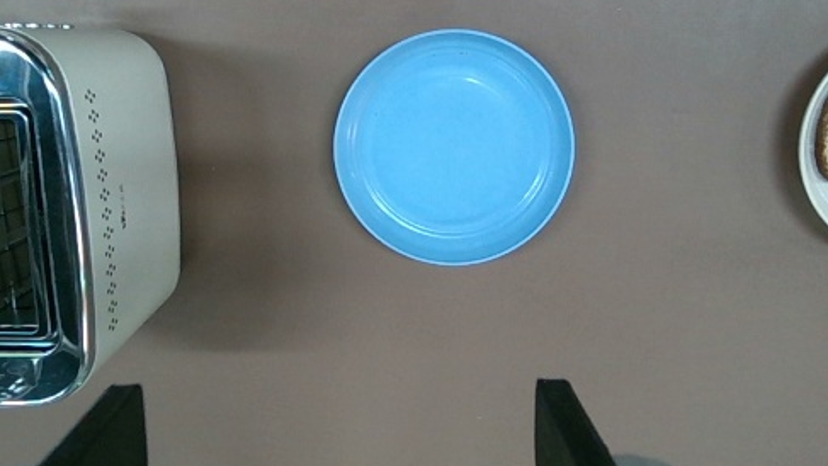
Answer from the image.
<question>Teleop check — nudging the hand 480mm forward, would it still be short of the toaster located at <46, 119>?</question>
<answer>nope</answer>
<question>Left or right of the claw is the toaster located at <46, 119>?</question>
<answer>left</answer>
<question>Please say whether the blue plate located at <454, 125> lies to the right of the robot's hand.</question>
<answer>yep</answer>
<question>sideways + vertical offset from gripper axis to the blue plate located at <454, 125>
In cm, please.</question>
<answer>right by 6.8cm / up by 4.4cm</answer>
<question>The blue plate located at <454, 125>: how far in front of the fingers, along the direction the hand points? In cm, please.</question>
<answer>40.0cm</answer>
